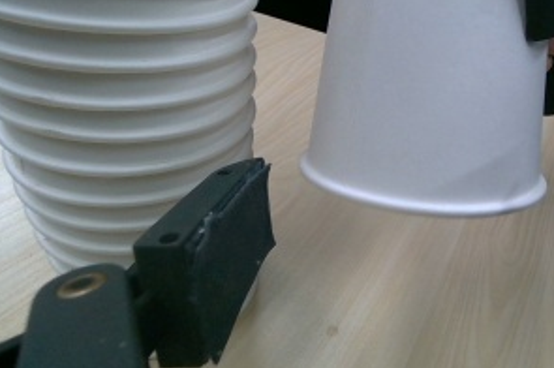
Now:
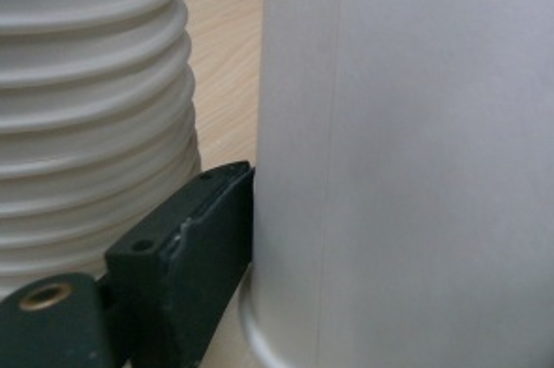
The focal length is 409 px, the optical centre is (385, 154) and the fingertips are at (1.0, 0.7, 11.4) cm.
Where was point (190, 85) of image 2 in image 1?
[249, 112]
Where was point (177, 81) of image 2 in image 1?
[242, 109]
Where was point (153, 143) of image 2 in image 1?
[222, 159]
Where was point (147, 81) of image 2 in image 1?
[218, 110]
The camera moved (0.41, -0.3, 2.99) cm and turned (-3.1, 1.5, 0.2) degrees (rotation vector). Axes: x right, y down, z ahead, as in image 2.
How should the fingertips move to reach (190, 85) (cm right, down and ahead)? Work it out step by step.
Match in image 1: (249, 112)
Lens distortion: small
Corrected for the turn = (249, 112) rotated by (3.1, -1.5, -0.2) degrees = (236, 90)
Parallax in x = 236 - 190 = 46 px
Pixels from centre = 236 - 385 = -149 px
Depth = (focal length × move right - pixels from centre × move ahead) / parallax = (409 × 0.41 - (-149) × 2.99) / 46 = (167.69 - (-445.51)) / 46 = 613.2 / 46 = 13.3 cm
Right of the camera = (x - centre x) × depth / focal length = (190 - 385) × 13.3 / 409 = -6.3 cm
Down from the camera = (y - centre y) × depth / focal length = (85 - 154) × 13.3 / 409 = -2.2 cm
From the fingertips = (right, down, depth) - fingertips = (-6.3, -2.2, 13.3) - (1.0, 0.7, 11.4) = (-7.3, -2.9, 1.9) cm
Would closing now pinch that exact spot? no
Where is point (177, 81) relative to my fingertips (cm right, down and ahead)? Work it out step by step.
Match in image 1: (242, 109)
Lens distortion: small
Corrected for the turn = (242, 109) rotated by (3.1, -1.5, -0.2) degrees = (229, 86)
Parallax in x = 229 - 177 = 52 px
Pixels from centre = 229 - 385 = -156 px
Depth = (focal length × move right - pixels from centre × move ahead) / parallax = (409 × 0.41 - (-156) × 2.99) / 52 = (167.69 - (-466.44)) / 52 = 634.13 / 52 = 12.2 cm
Right of the camera = (x - centre x) × depth / focal length = (177 - 385) × 12.2 / 409 = -6.2 cm
Down from the camera = (y - centre y) × depth / focal length = (81 - 154) × 12.2 / 409 = -2.2 cm
From the fingertips = (right, down, depth) - fingertips = (-6.2, -2.2, 12.2) - (1.0, 0.7, 11.4) = (-7.2, -2.9, 0.8) cm
Would closing now pinch that exact spot? no
